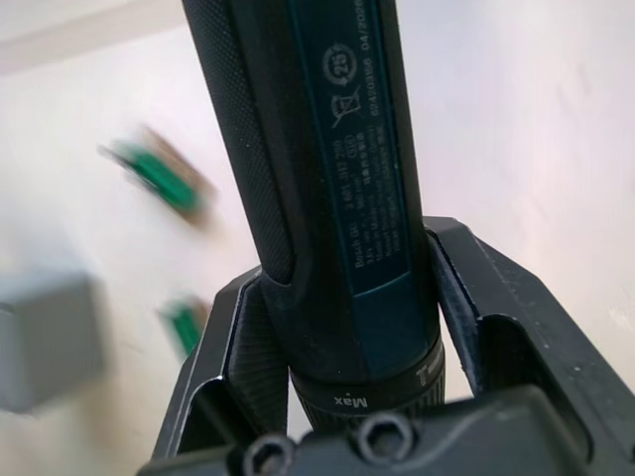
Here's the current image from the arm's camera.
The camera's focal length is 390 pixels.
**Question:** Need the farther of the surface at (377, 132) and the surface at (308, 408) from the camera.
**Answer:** the surface at (308, 408)

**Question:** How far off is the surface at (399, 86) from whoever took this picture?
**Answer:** 2.4 inches

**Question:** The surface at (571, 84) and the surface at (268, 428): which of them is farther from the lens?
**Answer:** the surface at (571, 84)

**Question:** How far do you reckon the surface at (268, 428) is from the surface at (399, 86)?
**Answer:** 2.4 inches

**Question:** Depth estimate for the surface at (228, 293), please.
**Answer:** 3.1 inches

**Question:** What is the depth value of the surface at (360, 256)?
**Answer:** 2.5 inches

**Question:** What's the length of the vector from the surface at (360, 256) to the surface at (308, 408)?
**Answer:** 1.6 inches

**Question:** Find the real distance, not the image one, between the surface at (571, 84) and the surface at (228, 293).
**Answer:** 6.5 inches

